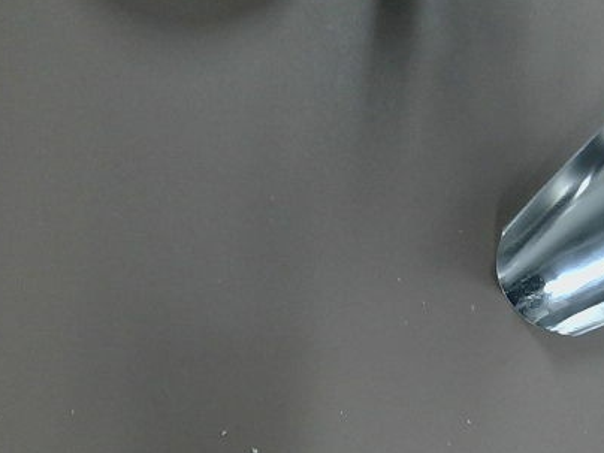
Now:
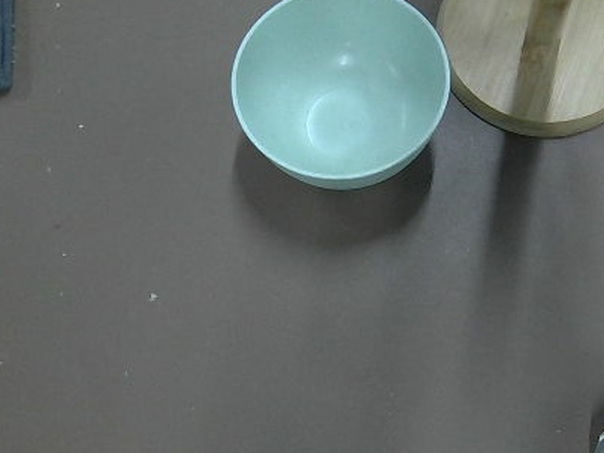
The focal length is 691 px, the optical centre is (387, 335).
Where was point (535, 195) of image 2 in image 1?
out of view
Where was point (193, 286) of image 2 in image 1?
[27, 79]
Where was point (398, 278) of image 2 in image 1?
[273, 62]
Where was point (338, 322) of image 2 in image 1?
[205, 116]
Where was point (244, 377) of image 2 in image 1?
[98, 185]
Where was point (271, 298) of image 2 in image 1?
[123, 90]
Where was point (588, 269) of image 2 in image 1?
[492, 45]
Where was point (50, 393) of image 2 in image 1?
out of view
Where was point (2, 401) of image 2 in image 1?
out of view
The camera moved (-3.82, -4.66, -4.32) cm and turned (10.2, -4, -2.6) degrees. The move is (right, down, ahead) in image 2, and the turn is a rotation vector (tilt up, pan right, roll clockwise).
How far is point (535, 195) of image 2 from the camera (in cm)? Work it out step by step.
Same point in image 1: out of view, so can't triangulate
Depth by eye: about 46.5 cm
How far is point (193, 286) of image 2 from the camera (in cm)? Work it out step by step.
Same point in image 1: (27, 79)
Lens distortion: small
Corrected for the turn = (27, 79) rotated by (-10.2, 4, 2.6) degrees = (110, 204)
Disparity in x = 110 - 193 = -83 px
Pixels from centre = 110 - 387 = -277 px
Depth = (focal length * move right - pixels from centre * move ahead) / disparity = (691 * (-3.82) - (-277) * (-4.32)) / (-83) = (-2639.62 - 1196.64) / (-83) = -3836.26 / (-83) = 46.2 cm
